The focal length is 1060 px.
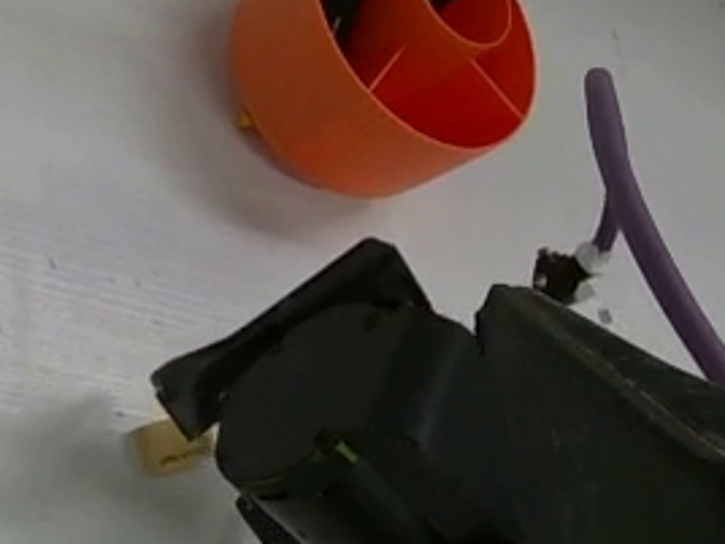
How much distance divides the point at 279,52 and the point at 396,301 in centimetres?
17.0

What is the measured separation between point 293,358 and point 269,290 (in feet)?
0.82

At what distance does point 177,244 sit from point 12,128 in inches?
3.81

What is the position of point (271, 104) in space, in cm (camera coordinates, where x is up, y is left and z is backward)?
(8.3, 4.5, -52.1)

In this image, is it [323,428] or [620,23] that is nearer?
[323,428]

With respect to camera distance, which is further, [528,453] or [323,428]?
[323,428]

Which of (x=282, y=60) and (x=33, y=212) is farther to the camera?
(x=282, y=60)

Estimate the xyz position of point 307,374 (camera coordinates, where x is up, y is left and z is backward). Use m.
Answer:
(-0.026, 0.015, -0.277)

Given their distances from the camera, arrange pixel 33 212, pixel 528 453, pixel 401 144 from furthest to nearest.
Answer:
1. pixel 401 144
2. pixel 33 212
3. pixel 528 453

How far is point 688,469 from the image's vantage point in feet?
0.31

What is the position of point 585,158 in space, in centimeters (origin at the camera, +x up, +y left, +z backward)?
(7.8, -14.8, -74.1)

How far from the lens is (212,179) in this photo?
531 millimetres

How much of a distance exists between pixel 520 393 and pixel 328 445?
12.4 centimetres

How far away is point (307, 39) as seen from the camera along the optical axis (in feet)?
1.61

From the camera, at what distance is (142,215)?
49.7 centimetres

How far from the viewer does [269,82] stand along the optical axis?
0.52 meters

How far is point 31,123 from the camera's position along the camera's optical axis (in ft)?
1.55

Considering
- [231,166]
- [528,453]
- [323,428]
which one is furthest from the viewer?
[231,166]

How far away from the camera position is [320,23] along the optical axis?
19.05 inches

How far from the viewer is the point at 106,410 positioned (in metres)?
0.46

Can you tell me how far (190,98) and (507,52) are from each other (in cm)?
17.2

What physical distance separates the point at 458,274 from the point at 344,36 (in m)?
0.17

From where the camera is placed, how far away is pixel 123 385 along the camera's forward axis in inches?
18.35
